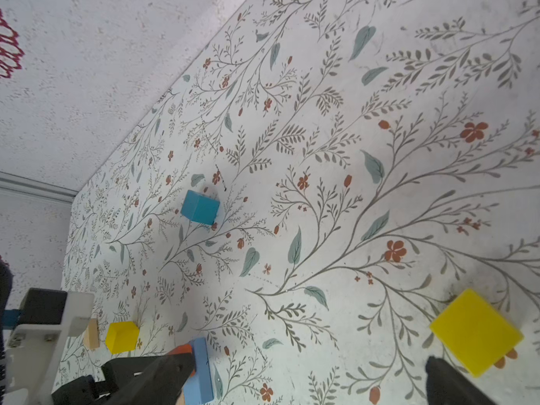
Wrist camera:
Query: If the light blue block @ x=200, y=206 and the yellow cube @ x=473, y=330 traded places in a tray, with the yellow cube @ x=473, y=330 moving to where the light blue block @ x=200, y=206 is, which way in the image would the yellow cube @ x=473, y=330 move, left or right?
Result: Left
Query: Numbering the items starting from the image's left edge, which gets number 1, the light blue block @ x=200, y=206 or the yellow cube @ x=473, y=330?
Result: The light blue block
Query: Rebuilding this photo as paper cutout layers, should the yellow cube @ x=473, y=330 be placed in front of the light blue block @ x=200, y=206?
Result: Yes
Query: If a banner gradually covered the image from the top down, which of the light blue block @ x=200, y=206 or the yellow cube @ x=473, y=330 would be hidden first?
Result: The light blue block
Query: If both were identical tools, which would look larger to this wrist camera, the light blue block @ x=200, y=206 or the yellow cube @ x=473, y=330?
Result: The yellow cube
